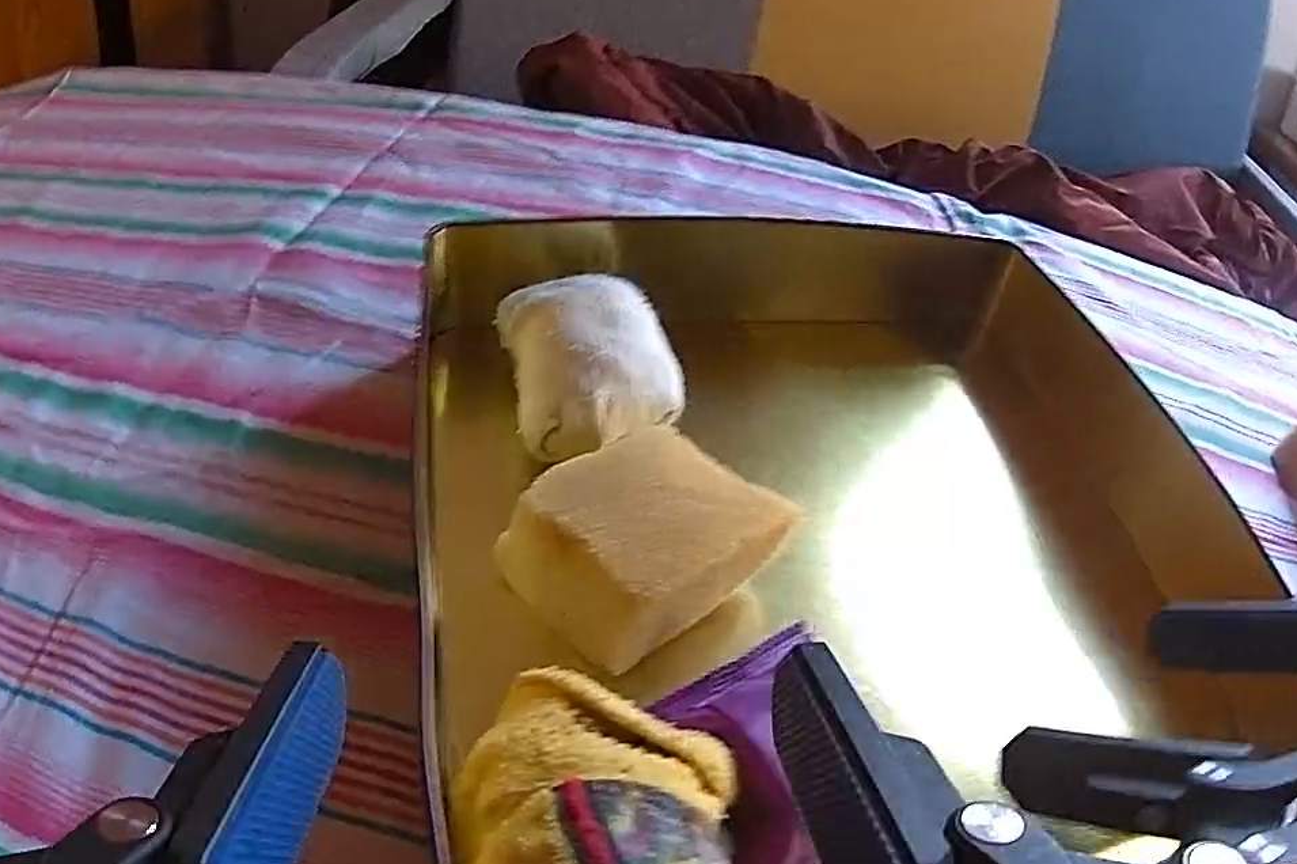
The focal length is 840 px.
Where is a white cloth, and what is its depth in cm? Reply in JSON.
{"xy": [586, 337], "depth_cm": 27.9}
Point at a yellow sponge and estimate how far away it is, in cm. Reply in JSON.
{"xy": [624, 546], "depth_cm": 21.7}
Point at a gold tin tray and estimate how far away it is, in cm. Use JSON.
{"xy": [1000, 497], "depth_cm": 29.5}
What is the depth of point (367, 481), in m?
0.28
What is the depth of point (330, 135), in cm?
48.3
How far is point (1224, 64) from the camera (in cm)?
78.7
